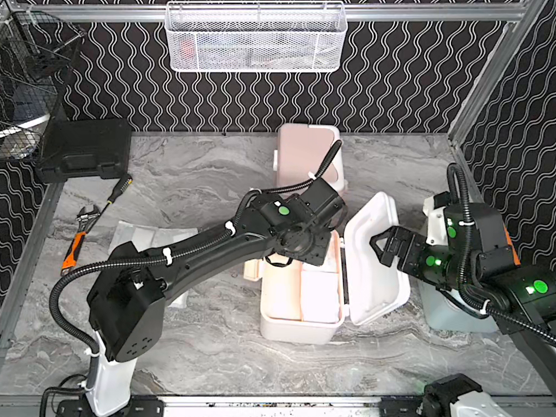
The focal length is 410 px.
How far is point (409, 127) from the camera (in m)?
1.259
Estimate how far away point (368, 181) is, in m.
1.111
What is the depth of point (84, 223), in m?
1.026
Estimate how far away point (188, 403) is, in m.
0.799
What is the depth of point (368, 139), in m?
1.218
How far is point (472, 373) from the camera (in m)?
0.828
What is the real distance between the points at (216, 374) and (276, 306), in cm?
20.8
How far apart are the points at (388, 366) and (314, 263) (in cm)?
29.1
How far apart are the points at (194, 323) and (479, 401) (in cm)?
53.2
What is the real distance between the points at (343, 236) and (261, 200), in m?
0.336
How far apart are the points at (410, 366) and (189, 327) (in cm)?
45.9
